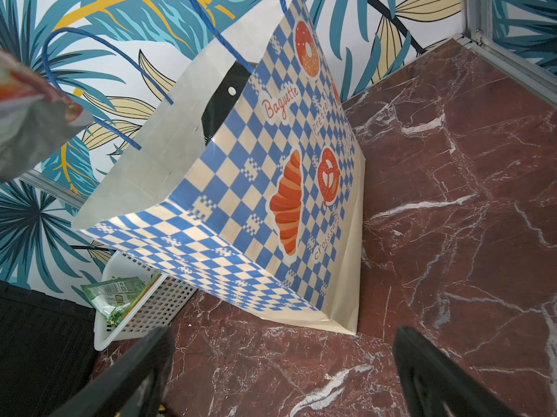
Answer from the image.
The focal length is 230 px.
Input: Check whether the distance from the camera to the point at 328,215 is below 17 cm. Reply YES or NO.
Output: NO
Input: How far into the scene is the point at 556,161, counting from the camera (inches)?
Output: Looks like 10.4 in.
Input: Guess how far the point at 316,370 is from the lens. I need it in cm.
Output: The depth is 29.9 cm.
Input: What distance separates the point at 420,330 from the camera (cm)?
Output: Approximately 25.9 cm.
